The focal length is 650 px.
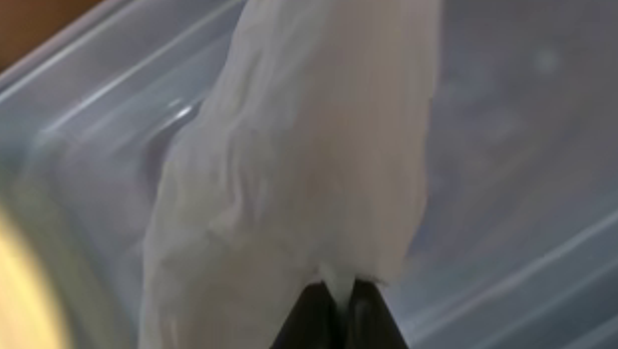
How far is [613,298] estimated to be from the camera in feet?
0.749

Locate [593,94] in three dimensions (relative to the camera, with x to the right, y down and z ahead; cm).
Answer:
(10.1, -2.8, 22.3)

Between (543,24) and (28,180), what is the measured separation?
19.8 cm

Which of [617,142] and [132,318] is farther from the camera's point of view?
[132,318]

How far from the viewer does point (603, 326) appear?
0.750 ft

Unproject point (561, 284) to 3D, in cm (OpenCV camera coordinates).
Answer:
(8.9, 3.8, 23.0)

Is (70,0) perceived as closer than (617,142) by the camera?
No

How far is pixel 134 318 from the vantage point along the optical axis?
9.68 inches

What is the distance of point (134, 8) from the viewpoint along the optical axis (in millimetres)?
242

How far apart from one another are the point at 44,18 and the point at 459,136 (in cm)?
16.2

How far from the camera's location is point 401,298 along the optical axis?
23.1 cm

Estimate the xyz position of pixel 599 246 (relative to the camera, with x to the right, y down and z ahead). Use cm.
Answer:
(10.2, 2.5, 22.7)

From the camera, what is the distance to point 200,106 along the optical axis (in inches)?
9.12

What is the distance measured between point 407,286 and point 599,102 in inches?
3.68

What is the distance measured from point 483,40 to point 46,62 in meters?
0.163

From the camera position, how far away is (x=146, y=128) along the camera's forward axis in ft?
0.776

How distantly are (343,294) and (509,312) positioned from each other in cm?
15.4

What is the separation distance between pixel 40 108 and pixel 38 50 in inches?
0.88

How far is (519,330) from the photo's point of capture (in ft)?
0.761

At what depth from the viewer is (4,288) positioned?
0.245 meters
